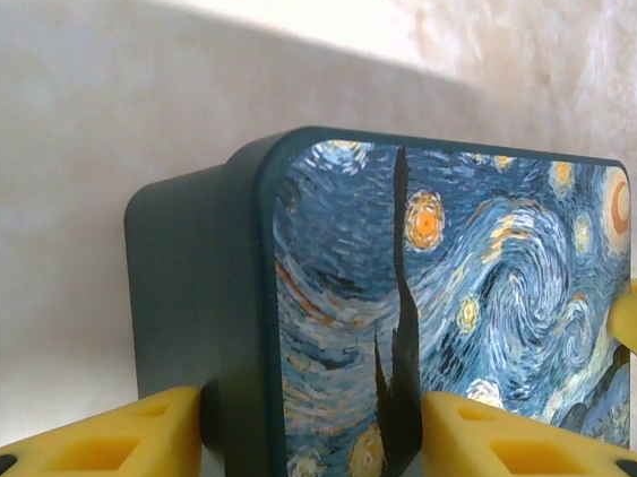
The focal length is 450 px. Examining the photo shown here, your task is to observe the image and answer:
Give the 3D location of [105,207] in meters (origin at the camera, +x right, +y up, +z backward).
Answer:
(-0.059, 0.009, -0.121)

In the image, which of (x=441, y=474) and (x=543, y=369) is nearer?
(x=441, y=474)

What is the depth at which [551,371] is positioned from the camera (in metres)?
0.131

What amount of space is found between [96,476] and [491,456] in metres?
0.056

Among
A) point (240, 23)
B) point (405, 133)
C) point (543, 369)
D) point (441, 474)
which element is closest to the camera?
point (441, 474)

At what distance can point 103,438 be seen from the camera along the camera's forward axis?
0.069 meters

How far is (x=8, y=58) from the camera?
107mm

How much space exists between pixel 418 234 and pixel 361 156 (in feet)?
0.069

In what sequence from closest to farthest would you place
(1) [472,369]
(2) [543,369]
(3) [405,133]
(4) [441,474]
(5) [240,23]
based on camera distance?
(4) [441,474] → (1) [472,369] → (2) [543,369] → (5) [240,23] → (3) [405,133]

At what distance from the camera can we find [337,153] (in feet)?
0.247

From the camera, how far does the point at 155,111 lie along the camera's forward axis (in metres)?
0.130

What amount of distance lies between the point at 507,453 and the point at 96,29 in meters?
0.138

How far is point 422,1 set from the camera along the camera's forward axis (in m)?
0.212

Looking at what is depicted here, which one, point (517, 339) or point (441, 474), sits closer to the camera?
point (441, 474)

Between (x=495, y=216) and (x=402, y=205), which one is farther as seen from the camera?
(x=495, y=216)

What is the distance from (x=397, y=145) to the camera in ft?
0.279

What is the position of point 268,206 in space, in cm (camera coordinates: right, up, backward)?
(-0.7, 0.5, -6.7)

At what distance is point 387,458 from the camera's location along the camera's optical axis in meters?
0.083

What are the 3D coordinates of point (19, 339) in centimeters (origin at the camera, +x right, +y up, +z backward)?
(-7.5, -2.5, -10.8)

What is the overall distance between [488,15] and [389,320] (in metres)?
0.230

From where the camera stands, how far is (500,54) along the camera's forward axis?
25.9 centimetres

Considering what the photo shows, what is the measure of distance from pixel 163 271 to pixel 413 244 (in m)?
0.057
